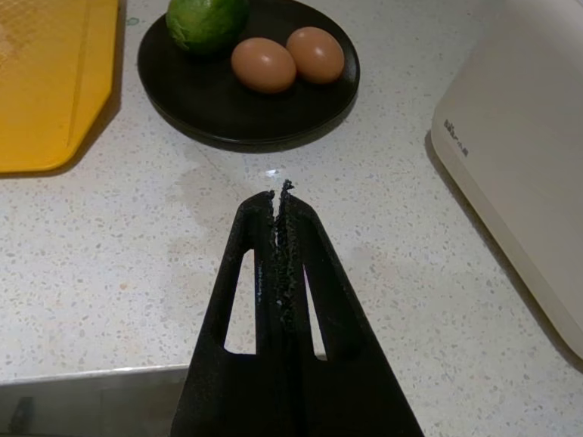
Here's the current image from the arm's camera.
camera frame is x right, y down, z forward. where is the egg, in centimetres?
(3.1, -14.5, 41.2)
Determine the 3D coordinates of the toaster in the camera frame, defined as x right, y down, z forward, and express them in centimetres.
(20.0, -6.3, 28.2)
